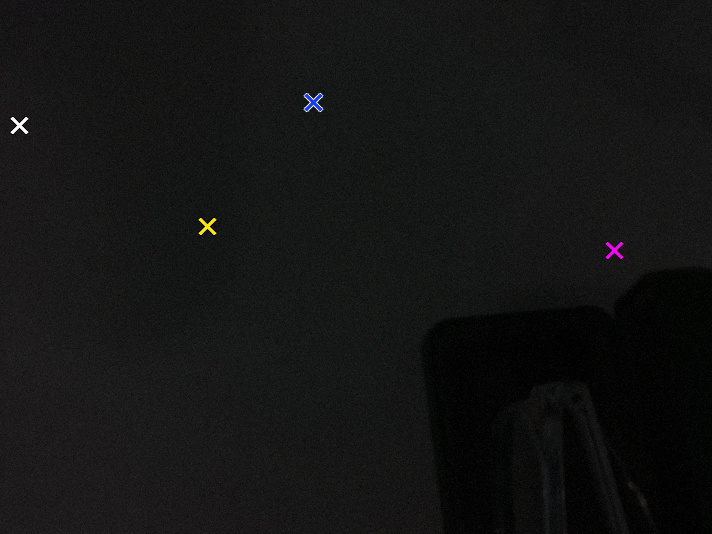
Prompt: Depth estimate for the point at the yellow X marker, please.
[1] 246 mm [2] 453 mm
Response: 1

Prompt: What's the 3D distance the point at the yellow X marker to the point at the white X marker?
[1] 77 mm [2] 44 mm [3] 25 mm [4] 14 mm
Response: 1

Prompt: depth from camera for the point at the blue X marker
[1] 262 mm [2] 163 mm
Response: 1

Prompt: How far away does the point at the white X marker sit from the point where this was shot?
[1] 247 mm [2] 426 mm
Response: 1

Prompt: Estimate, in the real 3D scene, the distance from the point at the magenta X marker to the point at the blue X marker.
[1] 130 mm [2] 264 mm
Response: 1

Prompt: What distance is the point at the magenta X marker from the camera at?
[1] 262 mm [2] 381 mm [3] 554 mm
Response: 1

